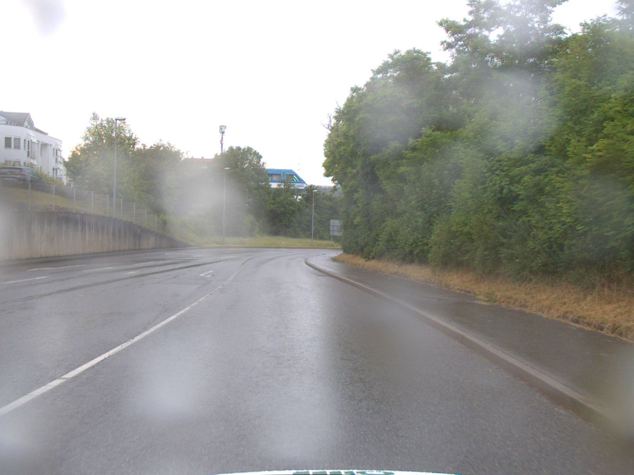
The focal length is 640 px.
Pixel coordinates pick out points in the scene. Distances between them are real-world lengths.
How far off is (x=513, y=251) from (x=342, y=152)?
22.0 metres

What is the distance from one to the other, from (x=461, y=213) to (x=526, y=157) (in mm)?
3362

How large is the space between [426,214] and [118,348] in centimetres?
1660

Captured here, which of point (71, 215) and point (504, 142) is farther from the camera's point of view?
point (71, 215)

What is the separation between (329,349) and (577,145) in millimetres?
7211

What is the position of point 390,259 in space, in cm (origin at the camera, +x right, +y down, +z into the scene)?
(350, 102, 3049)

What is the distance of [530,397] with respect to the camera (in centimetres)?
625

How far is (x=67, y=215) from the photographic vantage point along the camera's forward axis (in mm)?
32093

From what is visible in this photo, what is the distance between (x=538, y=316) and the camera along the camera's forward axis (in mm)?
11791

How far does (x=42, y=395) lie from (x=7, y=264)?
2107 centimetres

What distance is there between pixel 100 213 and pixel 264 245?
40035 mm

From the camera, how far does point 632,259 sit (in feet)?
35.9

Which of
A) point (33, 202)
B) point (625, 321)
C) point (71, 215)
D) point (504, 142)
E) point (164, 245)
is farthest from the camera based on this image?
point (164, 245)

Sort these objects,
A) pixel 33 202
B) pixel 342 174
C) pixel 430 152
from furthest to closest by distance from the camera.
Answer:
pixel 342 174 > pixel 33 202 > pixel 430 152

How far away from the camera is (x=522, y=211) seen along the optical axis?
16.2 meters

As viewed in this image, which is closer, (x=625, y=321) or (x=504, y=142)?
(x=625, y=321)

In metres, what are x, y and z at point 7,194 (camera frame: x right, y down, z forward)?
(-14.59, -1.91, 30.02)

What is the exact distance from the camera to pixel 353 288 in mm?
19463

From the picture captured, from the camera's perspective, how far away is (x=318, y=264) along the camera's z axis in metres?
34.9

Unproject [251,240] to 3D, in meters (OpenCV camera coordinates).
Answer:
(-7.77, 0.32, 75.89)

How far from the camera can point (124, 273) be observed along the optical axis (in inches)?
937

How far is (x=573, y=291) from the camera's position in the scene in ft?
41.8

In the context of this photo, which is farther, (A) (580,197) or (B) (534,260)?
(B) (534,260)
